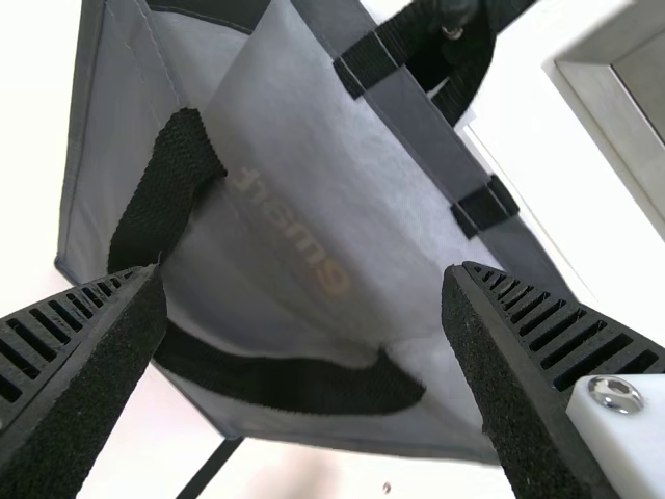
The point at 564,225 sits 42.1 cm from the camera.
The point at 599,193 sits 38.5 cm from the camera.
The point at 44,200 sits 46.9 cm from the camera.
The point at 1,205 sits 44.3 cm from the camera.
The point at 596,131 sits 35.7 cm from the camera.
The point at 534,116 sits 37.1 cm from the camera.
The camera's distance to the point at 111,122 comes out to 21.1 cm.
